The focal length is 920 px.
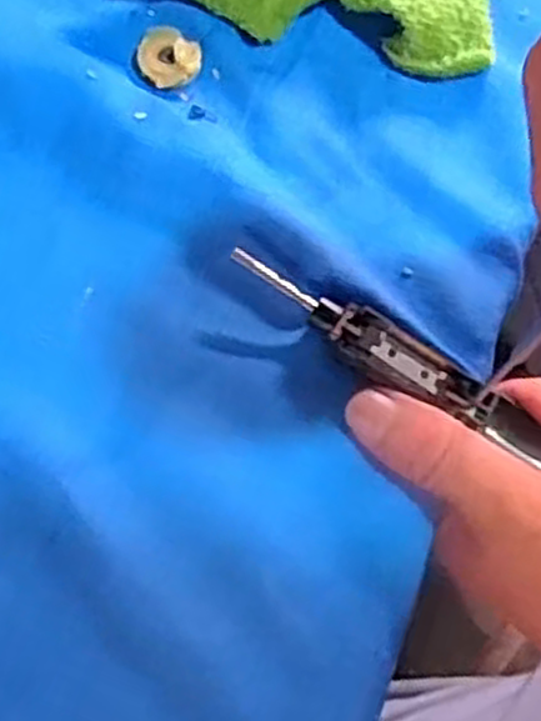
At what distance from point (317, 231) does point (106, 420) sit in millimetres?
93

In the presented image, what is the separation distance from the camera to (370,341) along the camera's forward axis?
0.956 feet

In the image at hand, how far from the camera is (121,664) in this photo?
0.277m

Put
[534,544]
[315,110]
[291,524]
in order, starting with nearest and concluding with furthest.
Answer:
[534,544] → [291,524] → [315,110]

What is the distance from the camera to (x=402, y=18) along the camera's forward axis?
1.059 feet

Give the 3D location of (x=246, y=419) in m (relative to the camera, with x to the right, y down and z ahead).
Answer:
(-0.007, 0.018, 0.298)

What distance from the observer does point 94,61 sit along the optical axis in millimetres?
325

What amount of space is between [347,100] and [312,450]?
131mm

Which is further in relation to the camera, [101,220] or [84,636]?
[101,220]

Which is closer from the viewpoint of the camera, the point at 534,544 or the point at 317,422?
the point at 534,544

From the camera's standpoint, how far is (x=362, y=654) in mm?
276

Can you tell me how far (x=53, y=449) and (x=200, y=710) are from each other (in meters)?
0.085

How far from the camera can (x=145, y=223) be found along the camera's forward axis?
312 millimetres

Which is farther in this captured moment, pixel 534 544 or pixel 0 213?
pixel 0 213

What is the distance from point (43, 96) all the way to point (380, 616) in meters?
0.204

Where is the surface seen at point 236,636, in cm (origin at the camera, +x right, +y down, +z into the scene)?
(-0.9, 7.7, 27.9)

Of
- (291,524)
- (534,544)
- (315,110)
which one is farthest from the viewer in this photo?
(315,110)

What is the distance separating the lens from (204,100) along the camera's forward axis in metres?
0.327

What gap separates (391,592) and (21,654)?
106mm

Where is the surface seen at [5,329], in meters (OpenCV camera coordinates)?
(-0.086, -0.011, 0.301)

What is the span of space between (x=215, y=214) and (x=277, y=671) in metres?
0.142

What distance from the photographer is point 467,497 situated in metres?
0.274

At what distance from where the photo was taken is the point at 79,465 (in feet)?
0.950
